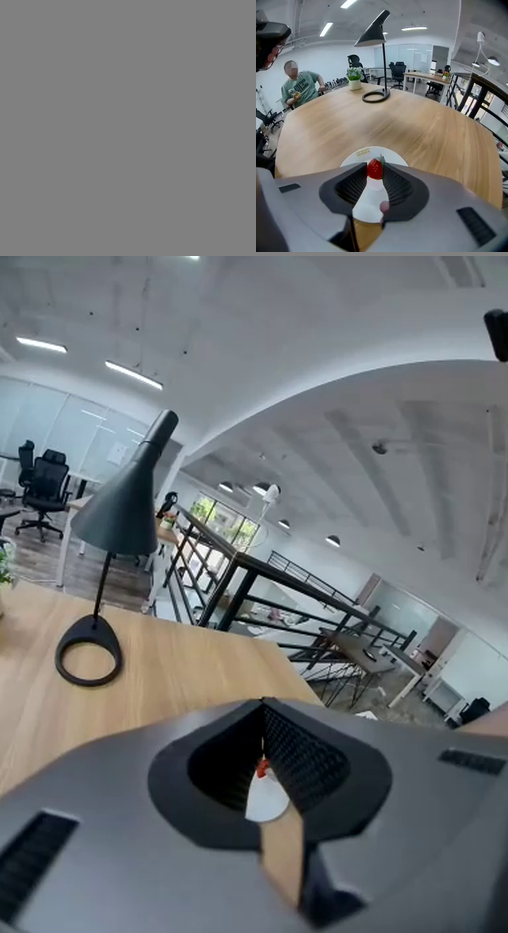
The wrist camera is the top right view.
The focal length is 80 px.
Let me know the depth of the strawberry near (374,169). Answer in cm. Approximately 10.4 cm.
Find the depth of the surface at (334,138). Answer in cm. Approximately 21.4 cm.
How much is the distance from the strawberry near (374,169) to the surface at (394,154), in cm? Approximately 7.6 cm.
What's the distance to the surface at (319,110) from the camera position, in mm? Approximately 350 mm.
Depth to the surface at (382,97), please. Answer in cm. Approximately 40.4 cm.
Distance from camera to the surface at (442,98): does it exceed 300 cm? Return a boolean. False
